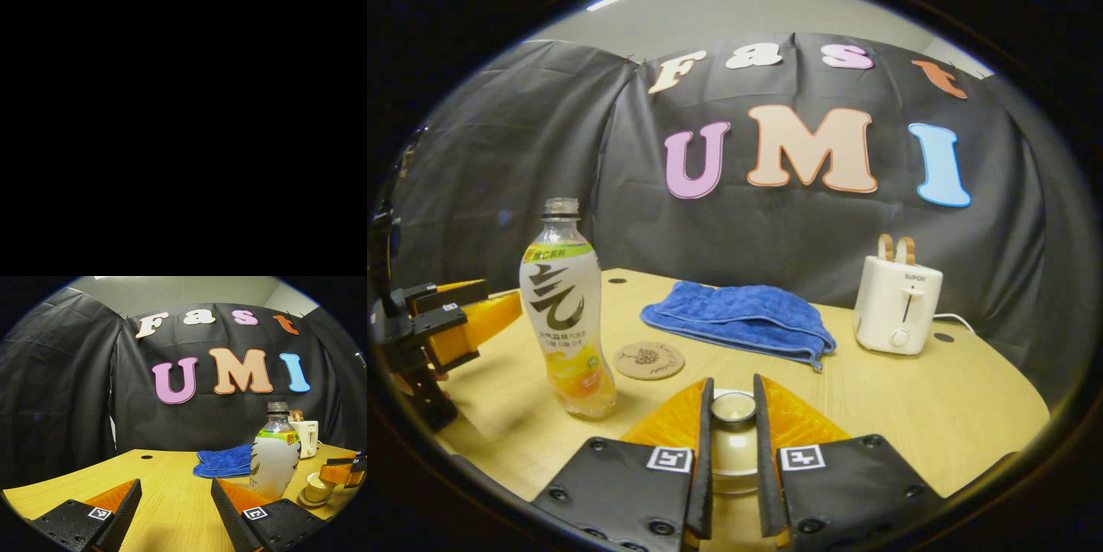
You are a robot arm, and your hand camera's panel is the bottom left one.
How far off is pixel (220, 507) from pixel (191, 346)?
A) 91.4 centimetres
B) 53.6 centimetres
A

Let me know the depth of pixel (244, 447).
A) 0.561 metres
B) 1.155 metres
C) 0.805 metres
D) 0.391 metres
A

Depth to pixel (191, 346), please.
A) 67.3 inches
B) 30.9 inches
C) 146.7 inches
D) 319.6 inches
B

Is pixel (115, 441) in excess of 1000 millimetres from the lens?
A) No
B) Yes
A

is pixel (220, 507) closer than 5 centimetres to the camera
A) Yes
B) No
B

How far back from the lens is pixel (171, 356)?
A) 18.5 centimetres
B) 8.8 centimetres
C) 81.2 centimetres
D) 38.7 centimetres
C

